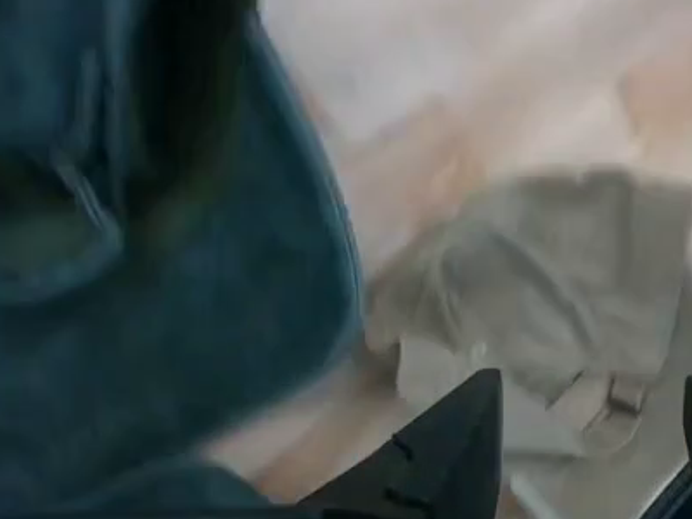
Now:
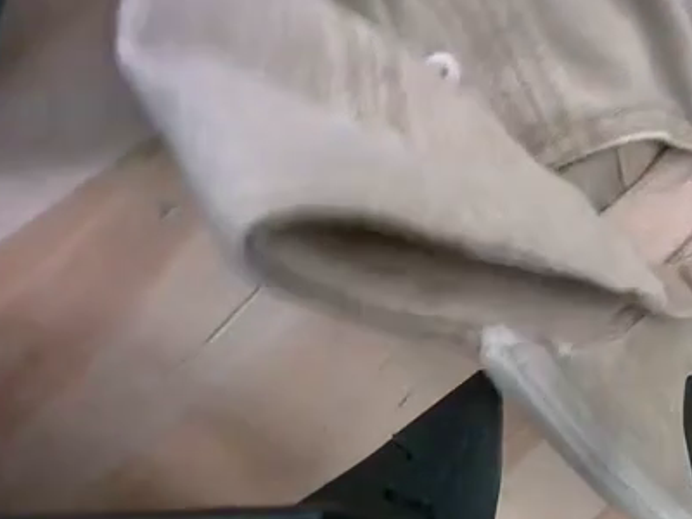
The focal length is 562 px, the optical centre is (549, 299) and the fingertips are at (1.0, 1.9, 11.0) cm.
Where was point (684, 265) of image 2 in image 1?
[593, 430]
